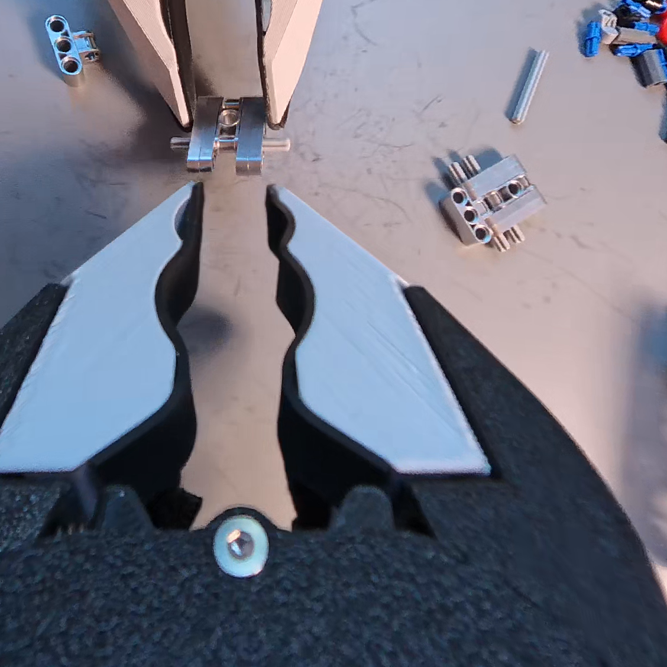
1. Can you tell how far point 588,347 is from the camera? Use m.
about 0.215 m
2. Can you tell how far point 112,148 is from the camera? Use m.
about 0.146 m
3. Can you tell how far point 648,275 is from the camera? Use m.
about 0.229 m
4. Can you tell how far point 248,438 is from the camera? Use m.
about 0.163 m
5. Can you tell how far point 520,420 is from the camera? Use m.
about 0.081 m
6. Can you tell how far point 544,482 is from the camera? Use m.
about 0.074 m
